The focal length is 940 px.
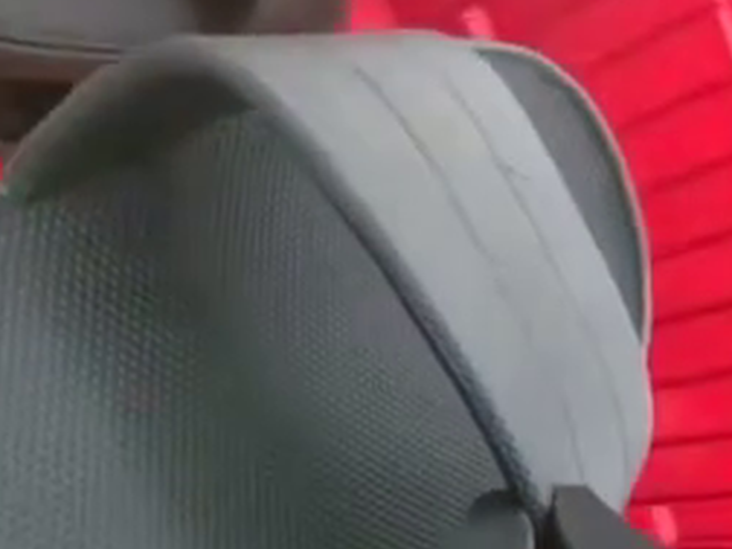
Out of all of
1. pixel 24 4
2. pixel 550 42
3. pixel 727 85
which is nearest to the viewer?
pixel 24 4

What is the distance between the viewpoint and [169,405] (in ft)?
0.437

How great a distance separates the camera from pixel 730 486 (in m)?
0.466

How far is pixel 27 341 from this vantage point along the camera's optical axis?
12.9 centimetres

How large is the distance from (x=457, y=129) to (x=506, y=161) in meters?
0.010

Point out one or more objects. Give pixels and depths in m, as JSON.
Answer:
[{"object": "black sandal", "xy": [97, 384], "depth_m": 0.131}]

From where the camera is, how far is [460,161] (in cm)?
13.0

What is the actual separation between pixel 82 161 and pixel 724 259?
1.211 ft

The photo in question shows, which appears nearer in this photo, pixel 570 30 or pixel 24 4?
pixel 24 4

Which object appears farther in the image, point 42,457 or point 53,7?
point 53,7

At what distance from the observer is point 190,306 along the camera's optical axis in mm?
136

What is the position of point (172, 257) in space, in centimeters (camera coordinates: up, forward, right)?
(0.2, 13.6, -2.7)

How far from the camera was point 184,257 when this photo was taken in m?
0.136

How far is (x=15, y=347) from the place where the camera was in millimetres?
128

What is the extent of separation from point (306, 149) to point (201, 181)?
0.029 metres

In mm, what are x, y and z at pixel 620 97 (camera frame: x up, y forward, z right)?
(85, 453, 123)

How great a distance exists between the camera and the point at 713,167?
16.84 inches
